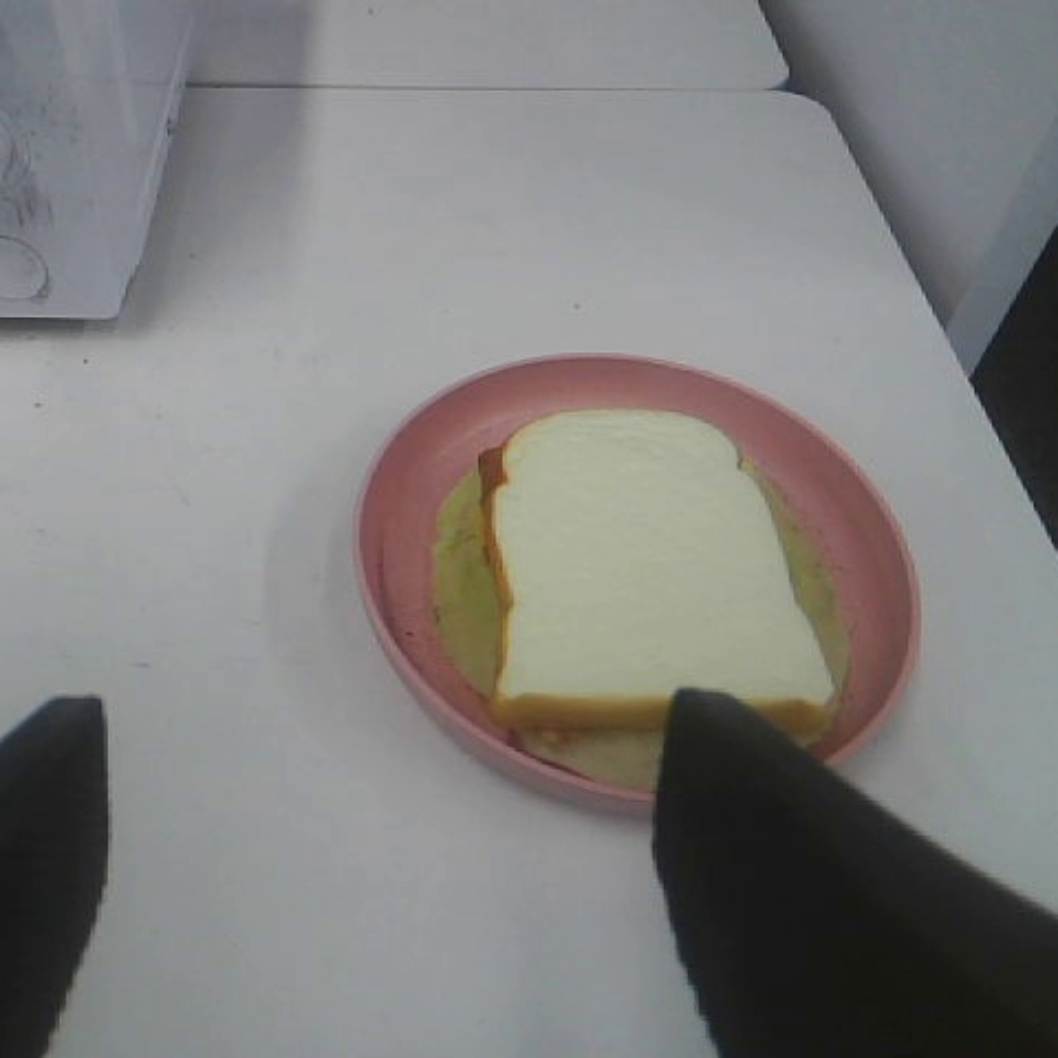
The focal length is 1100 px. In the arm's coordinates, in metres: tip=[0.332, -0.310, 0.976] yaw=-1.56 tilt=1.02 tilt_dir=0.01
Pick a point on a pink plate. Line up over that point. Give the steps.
Pink plate: at (406, 563)
Going straight down, the gripper lands: below the image
Error right in the image ≈ 0.018 m
Error up in the image ≈ 0.192 m
Image right, in the arm's axes = (cos(yaw), sin(yaw)) = (cos(-1.56), sin(-1.56)) = (0.011, -1.000)
Image up, in the arm's axes = (-sin(yaw), cos(yaw)) = (1.000, 0.011)
Move = error right * image right + error up * image up = 0.018 * (0.011, -1.000) + 0.192 * (1.000, 0.011) = (0.192, -0.016) m
Target = tip + move = (0.332, -0.310) + (0.192, -0.016) = (0.524, -0.326) m
Length of the move = sqrt(0.192^2 + (-0.016)^2) = 0.193 m
Lined up already (within 0.02 m)? 0.193 >= 0.02, so no
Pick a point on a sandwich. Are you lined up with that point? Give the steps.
Sandwich: at (649, 569)
Going straight down, the gripper lands: below the image
Error right in the image ≈ 0.100 m
Error up in the image ≈ 0.159 m
Image right, in the arm's axes = (cos(yaw), sin(yaw)) = (cos(-1.56), sin(-1.56)) = (0.011, -1.000)
Image up, in the arm's axes = (-sin(yaw), cos(yaw)) = (1.000, 0.011)
Move = error right * image right + error up * image up = 0.100 * (0.011, -1.000) + 0.159 * (1.000, 0.011) = (0.160, -0.098) m
Target = tip + move = (0.332, -0.310) + (0.160, -0.098) = (0.492, -0.408) m
Length of the move = sqrt(0.160^2 + (-0.098)^2) = 0.188 m
Lined up (within 0.02 m)? 0.188 >= 0.02, so no
